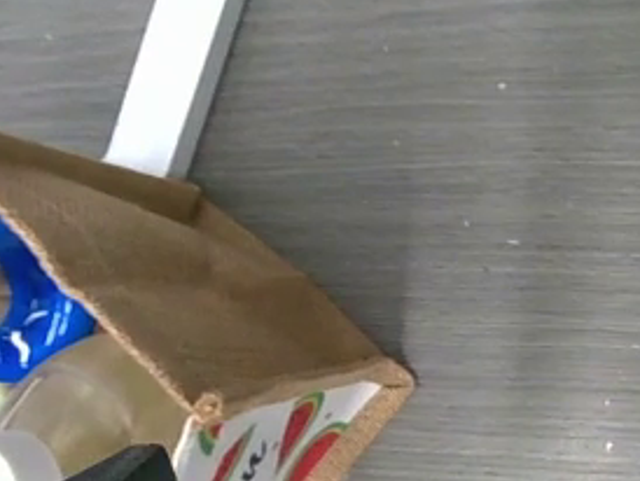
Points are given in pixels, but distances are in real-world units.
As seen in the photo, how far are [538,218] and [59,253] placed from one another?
0.616ft

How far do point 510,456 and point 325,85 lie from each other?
0.176 m

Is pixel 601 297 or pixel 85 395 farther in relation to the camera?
pixel 601 297

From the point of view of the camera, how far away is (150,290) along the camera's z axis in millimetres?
283

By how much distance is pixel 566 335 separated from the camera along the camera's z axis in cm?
35.8

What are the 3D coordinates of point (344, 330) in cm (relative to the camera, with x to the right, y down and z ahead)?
(1.0, 3.7, 37.2)

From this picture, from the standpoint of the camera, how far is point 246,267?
0.350m

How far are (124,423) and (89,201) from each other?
0.267ft

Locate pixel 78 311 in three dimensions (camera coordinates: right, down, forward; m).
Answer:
(-0.072, 0.022, 0.286)

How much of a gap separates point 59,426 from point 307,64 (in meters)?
0.210

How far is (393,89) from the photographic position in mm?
395

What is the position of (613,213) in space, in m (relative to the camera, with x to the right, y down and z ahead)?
(0.116, -0.011, 0.356)

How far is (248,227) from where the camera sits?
0.415 meters

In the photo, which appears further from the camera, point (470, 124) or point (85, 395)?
point (470, 124)

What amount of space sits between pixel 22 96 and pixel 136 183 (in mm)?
125

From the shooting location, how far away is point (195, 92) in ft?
1.347

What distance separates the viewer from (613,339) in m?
0.351

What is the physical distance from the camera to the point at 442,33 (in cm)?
38.9

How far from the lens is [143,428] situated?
0.265 metres

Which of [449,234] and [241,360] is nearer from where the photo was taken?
[241,360]

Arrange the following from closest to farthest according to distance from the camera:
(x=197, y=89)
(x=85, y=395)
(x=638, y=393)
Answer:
(x=85, y=395) → (x=638, y=393) → (x=197, y=89)

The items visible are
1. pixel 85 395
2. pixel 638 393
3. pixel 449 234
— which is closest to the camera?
pixel 85 395

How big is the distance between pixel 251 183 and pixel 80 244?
145 millimetres
